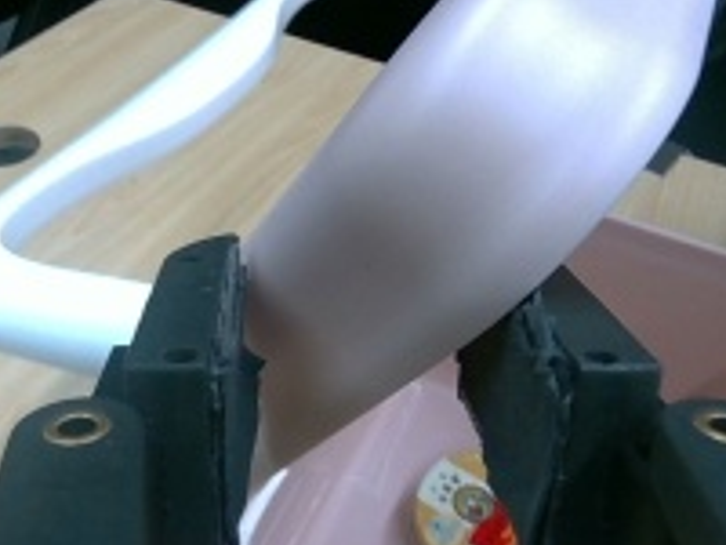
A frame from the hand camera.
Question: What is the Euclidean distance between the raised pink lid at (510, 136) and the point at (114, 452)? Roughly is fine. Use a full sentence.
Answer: In the real scene, the raised pink lid at (510, 136) and the point at (114, 452) are separated by 5 cm, point to point.

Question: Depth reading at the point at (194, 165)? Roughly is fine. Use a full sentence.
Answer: The point at (194, 165) has a depth from the camera of 52 cm.

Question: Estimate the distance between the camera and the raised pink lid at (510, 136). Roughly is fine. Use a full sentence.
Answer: The distance between the lens and the raised pink lid at (510, 136) is 9 cm.

